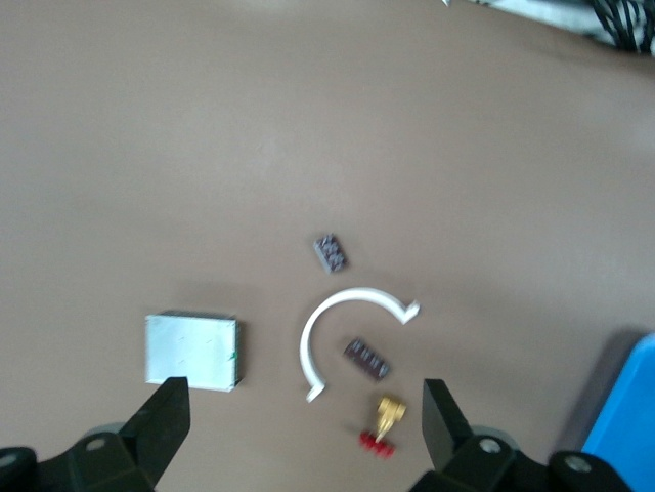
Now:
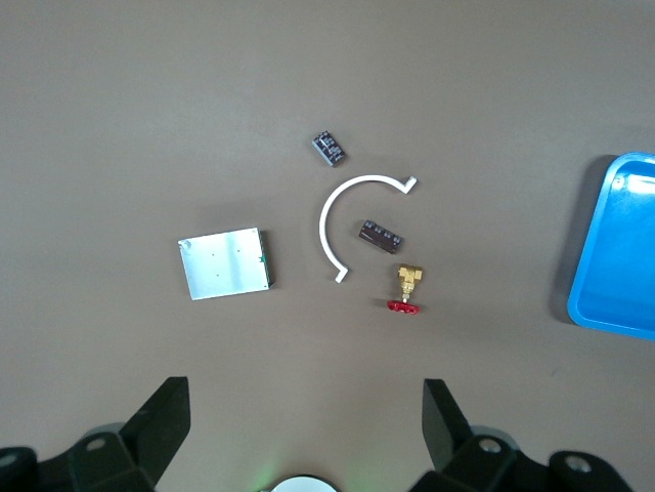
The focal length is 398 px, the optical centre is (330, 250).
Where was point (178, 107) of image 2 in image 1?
[182, 171]
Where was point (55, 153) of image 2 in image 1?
[43, 189]
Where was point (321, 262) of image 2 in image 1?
[297, 371]
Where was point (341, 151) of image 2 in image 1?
[343, 258]
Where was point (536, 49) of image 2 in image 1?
[577, 198]
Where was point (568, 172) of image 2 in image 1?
[589, 336]
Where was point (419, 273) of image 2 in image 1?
[402, 408]
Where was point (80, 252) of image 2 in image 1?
[42, 297]
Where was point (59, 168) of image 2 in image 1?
[43, 205]
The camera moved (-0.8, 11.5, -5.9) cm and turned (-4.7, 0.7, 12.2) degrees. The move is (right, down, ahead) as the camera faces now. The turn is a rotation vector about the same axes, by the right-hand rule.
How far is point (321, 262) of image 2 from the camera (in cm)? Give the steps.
In image 1: (297, 371)
Lens distortion: small
Without the rotation = (297, 371) rotated by (4.7, -0.7, -12.2) degrees = (315, 341)
Shift in y = 341 - 262 = 79 px
Pixels from centre = 341 - 250 = 91 px
Depth = (focal length * move down - pixels from centre * move ahead) / shift = (398 * 11.5 - 91 * (-5.9)) / 79 = (4577 - (-536.9)) / 79 = 5113.9 / 79 = 64.7 cm
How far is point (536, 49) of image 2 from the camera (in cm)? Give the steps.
In image 1: (577, 198)
Lens distortion: small
Without the rotation = (577, 198) rotated by (4.7, -0.7, -12.2) degrees = (555, 114)
Shift in y = 114 - 49 = 65 px
Pixels from centre = 114 - 250 = -136 px
Depth = (focal length * move down - pixels from centre * move ahead) / shift = (398 * 11.5 - (-136) * (-5.9)) / 65 = (4577 - 802.4) / 65 = 3774.6 / 65 = 58.1 cm
